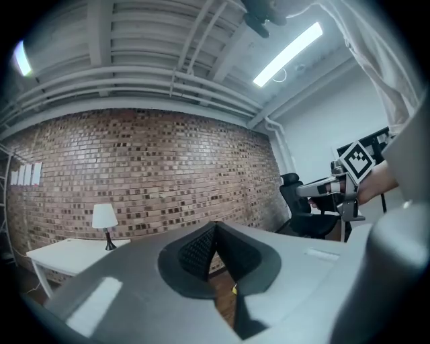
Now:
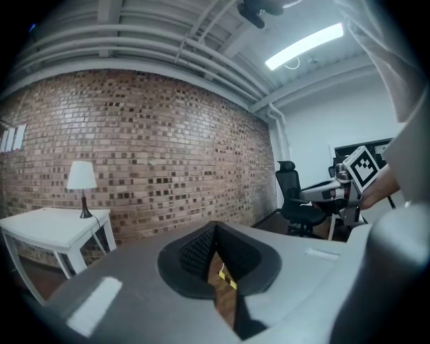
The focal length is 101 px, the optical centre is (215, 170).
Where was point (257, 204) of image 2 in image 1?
[267, 219]
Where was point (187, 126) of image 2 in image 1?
[189, 157]
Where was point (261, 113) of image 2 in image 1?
[259, 128]
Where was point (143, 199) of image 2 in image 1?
[158, 228]
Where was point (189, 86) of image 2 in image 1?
[187, 116]
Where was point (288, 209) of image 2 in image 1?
[296, 223]
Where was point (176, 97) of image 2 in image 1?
[176, 130]
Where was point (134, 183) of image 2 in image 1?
[149, 215]
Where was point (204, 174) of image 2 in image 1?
[211, 199]
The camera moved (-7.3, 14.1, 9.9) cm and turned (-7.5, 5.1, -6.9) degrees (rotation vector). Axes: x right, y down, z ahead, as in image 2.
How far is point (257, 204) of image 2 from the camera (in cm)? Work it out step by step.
In image 1: (267, 219)
Lens distortion: too large to triangulate
Estimated depth ≈ 175.5 cm
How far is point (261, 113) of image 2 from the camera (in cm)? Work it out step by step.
In image 1: (259, 128)
Lens distortion: too large to triangulate
Estimated depth ≈ 208.3 cm
